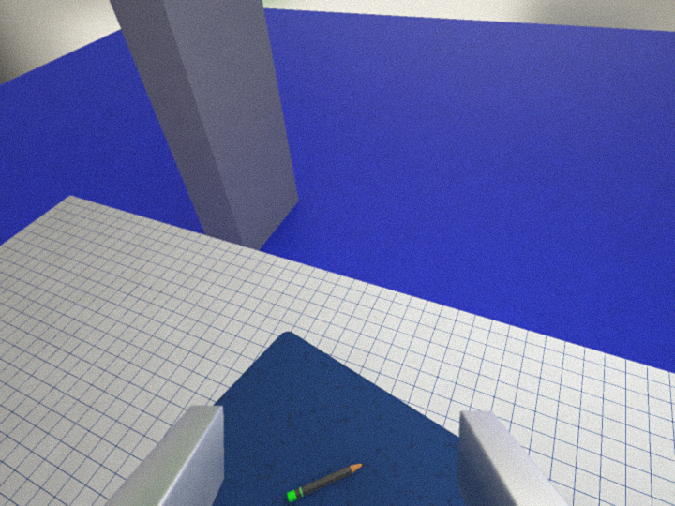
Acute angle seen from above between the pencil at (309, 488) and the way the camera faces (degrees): 73°
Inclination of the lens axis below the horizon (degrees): 45°
